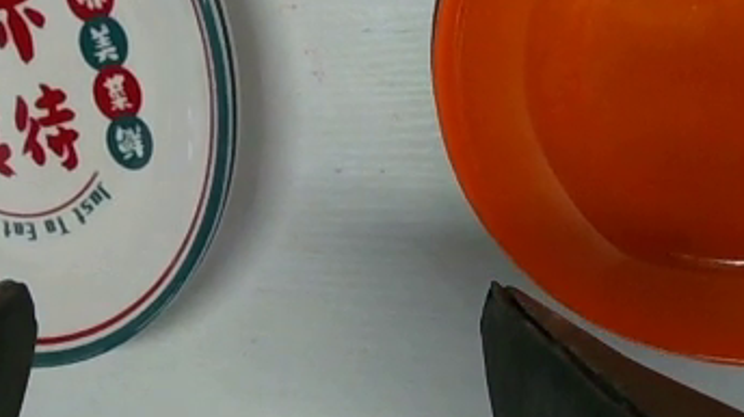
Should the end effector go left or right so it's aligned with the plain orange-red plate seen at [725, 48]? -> I'm going with right.
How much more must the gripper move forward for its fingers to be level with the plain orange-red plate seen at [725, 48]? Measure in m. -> 0.083 metres forward.
